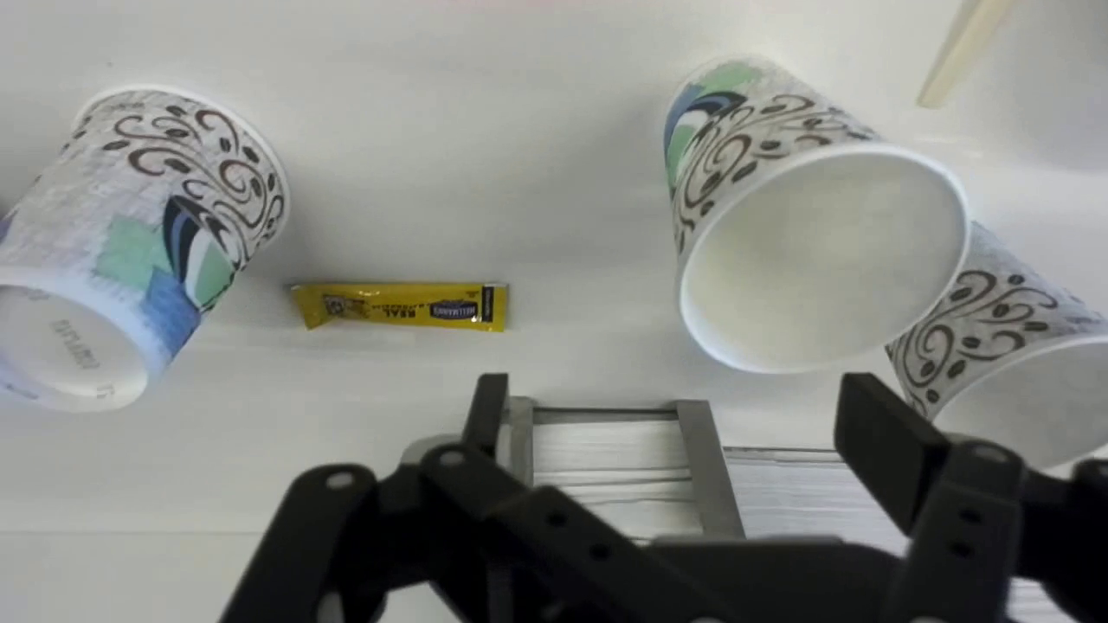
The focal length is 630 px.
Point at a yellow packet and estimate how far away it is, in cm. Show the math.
Location: (455, 305)
Endpoints: (298, 306), (505, 308)
Size in pixels = √((505 − 298)² + (308 − 306)²) = 207 px
Real size ≈ 11.0 cm
Depth = focal length × real size / size in pixels = 630 × 11.0 / 207 = 33.5 cm
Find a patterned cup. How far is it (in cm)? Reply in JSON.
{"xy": [136, 228], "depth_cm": 21.8}
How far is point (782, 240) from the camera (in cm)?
22.2
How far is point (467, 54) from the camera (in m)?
0.26
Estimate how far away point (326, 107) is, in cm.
27.2
